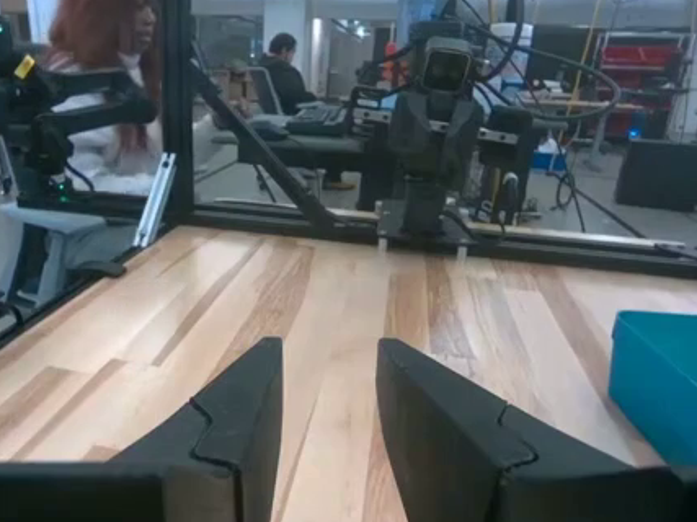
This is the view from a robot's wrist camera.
Only counting the approach direction, the teal bin @ (679, 406) is forward of the fingertip plane by 19 cm.
For alignment with the teal bin @ (679, 406), the direction of travel is right.
Seen from the hand camera, aiming at the teal bin @ (679, 406) calls for a shift down.
